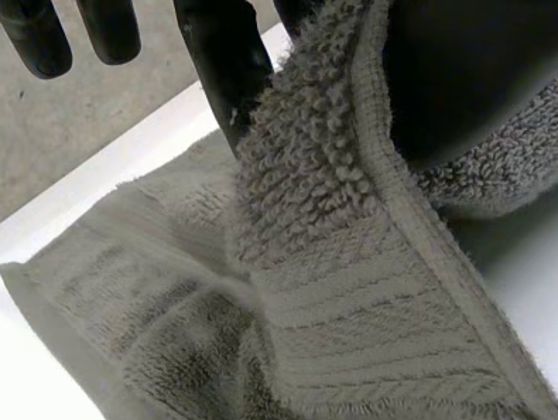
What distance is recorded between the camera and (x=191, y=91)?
67.4cm

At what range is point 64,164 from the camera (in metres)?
0.65

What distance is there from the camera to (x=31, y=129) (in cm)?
62.8

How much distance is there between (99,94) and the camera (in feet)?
2.15

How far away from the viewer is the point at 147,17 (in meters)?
0.66

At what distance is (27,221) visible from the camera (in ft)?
1.91

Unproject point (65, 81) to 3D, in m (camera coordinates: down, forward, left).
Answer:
(-0.147, 0.634, 0.244)

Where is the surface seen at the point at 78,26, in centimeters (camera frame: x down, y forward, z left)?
(-20.7, 62.6, 22.6)

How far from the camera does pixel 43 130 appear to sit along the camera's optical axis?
634 mm

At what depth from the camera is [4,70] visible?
604mm

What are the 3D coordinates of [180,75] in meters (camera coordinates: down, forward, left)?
(-0.167, 0.695, 0.123)

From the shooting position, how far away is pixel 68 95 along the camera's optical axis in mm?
639
